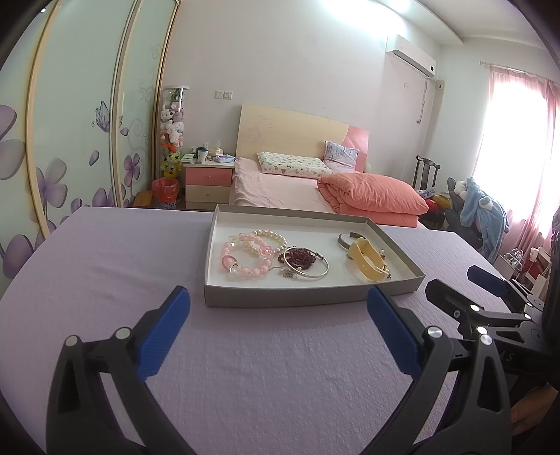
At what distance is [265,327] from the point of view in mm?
214

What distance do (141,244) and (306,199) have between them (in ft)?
3.986

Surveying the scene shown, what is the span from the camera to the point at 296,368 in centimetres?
17.6

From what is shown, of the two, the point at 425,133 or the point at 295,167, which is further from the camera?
the point at 425,133

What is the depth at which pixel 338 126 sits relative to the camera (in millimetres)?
2125

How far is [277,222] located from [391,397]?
1.131 ft

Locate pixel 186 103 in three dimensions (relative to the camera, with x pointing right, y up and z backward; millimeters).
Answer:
(-921, 1239, -1731)

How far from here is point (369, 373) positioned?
0.566 feet

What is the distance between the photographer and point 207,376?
151mm

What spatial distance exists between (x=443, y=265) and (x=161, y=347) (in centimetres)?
54.1

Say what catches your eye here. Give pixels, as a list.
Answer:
- pink bead bracelet [241, 257]

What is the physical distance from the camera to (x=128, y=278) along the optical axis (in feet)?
0.740

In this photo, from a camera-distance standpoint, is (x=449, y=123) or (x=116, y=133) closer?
(x=116, y=133)

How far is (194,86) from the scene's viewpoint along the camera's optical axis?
5.460 feet

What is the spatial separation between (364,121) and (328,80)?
0.667m

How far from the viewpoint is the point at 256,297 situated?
0.224 meters

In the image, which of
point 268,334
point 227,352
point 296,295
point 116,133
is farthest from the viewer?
point 116,133

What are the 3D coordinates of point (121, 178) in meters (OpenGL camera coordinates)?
(-1.166, 0.370, -1.249)
